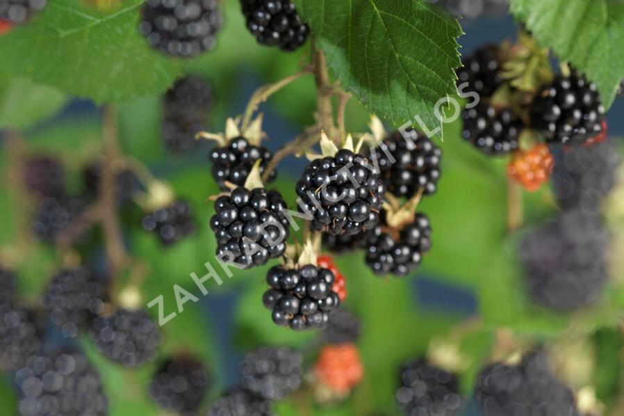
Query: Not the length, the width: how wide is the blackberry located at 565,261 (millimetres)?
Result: 20 mm
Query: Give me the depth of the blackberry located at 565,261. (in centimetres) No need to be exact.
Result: 24 cm
